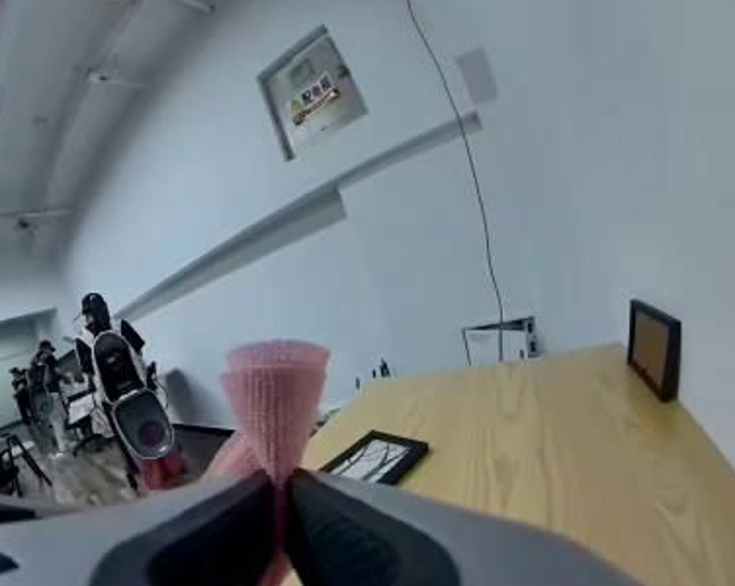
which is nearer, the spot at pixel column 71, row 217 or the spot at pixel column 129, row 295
spot at pixel column 129, row 295
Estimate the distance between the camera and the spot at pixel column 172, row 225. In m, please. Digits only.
1.83
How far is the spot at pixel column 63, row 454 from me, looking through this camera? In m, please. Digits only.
2.12
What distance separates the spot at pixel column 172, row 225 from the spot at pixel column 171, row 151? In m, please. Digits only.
0.55
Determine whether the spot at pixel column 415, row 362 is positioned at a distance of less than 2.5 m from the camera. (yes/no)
Yes.
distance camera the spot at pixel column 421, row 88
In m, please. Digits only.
1.11
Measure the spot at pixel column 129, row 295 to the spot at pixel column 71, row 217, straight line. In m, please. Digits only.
2.13
